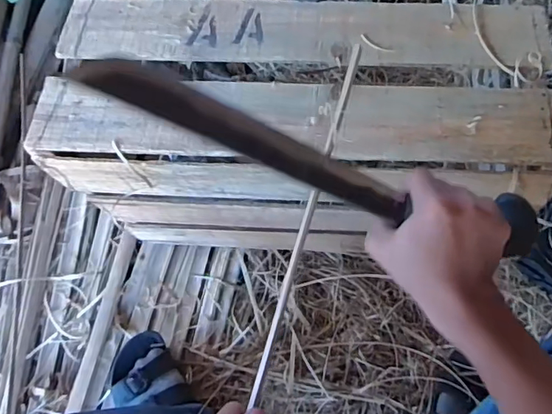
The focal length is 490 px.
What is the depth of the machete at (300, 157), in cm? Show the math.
Edges: (70, 73), (536, 240)
Physical size ≈ 40.0 cm
Size in pixels = sqrt((536 - 70)^2 + (240 - 73)^2) = 495 px
Depth = focal length * physical size / size in pixels = 490 * 40.0 / 495 = 39.6 cm
